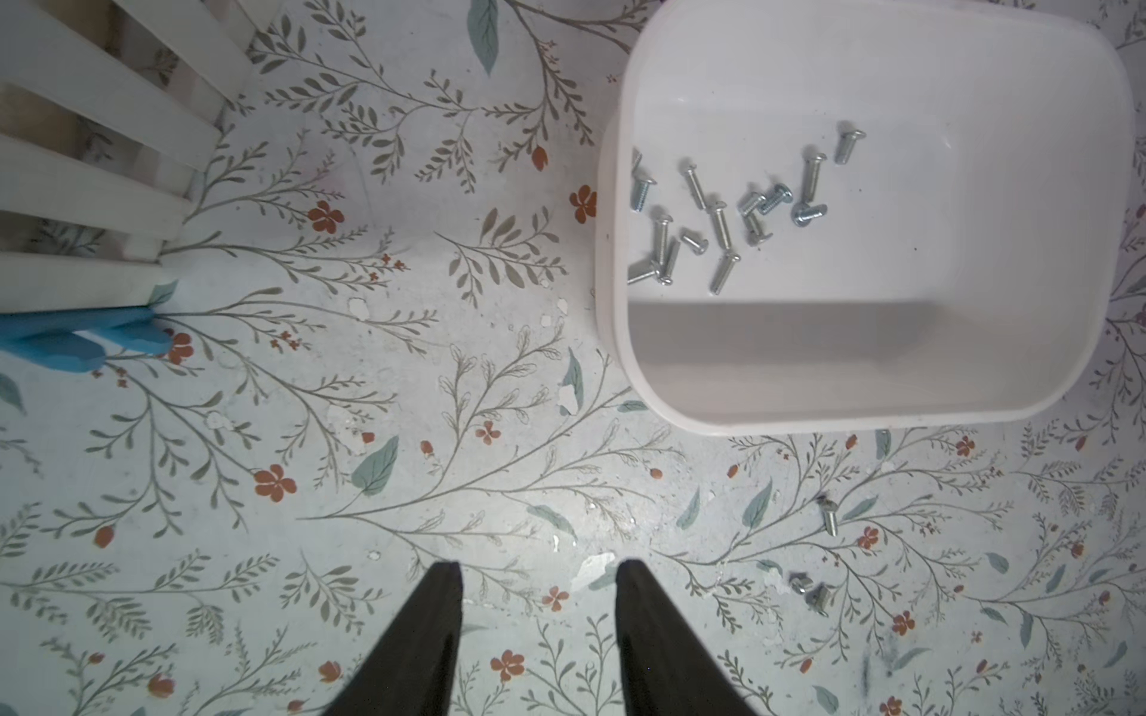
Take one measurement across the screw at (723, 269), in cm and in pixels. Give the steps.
Real size ≈ 2.3 cm
Edge pixels: (711, 291), (734, 253)
Size in the image = √((734 - 711)² + (291 - 253)²) = 44 px
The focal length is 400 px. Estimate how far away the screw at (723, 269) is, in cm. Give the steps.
Distance = focal length × real size / size in the image = 400 × 2.3 / 44 = 20.9 cm
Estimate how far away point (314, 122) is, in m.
0.185
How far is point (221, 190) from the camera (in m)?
0.182
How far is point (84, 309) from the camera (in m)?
0.153
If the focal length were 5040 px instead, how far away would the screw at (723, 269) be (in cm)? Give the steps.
Distance = focal length × real size / size in the image = 5040 × 2.3 / 44 = 263.5 cm
